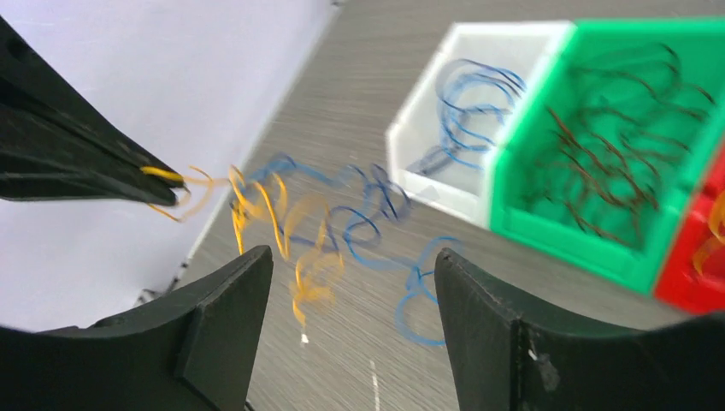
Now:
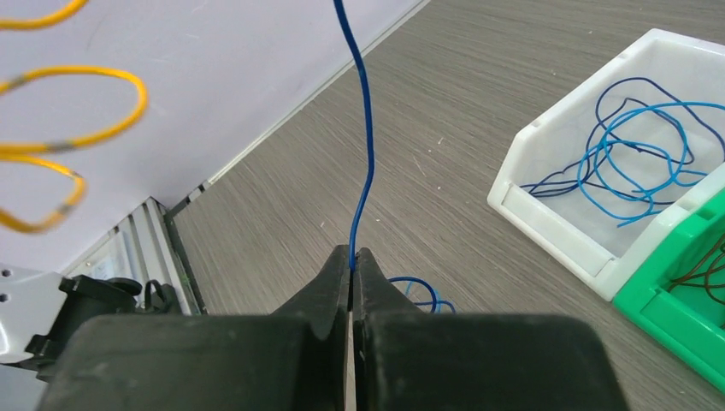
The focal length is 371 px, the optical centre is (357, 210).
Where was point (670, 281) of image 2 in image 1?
[522, 199]
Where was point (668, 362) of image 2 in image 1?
[543, 257]
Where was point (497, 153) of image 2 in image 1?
hidden
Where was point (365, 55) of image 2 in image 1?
[281, 106]
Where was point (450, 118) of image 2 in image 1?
[357, 134]
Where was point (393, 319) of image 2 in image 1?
on the gripper
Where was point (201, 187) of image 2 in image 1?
[184, 265]
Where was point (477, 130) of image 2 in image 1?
[378, 136]
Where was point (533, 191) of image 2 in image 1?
[421, 170]
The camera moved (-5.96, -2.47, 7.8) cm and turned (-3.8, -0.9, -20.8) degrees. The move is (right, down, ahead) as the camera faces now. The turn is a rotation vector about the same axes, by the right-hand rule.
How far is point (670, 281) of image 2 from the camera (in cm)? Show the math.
Same point in image 1: (522, 199)
Lens distortion: small
With the camera's turn undone = (522, 199) rotated by (3.8, 0.9, 20.8) degrees = (526, 236)
Parallax in x = 526 − 670 = -144 px
Pixels from centre = 526 − 357 = 169 px
Depth = (focal length × move right − pixels from centre × move ahead) / parallax = (371 × (-5.96) − 169 × 7.8) / (-144) = (-2211.16 − 1318.2) / (-144) = -3529.36 / (-144) = 24.5 cm
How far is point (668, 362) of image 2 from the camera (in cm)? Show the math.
Same point in image 1: (543, 257)
Lens distortion: small
With the camera's turn undone = (543, 257) rotated by (3.8, 0.9, 20.8) degrees = (524, 297)
Parallax in x = 524 − 668 = -144 px
Pixels from centre = 524 − 357 = 167 px
Depth = (focal length × move right − pixels from centre × move ahead) / parallax = (371 × (-5.96) − 167 × 7.8) / (-144) = (-2211.16 − 1302.6) / (-144) = -3513.76 / (-144) = 24.4 cm
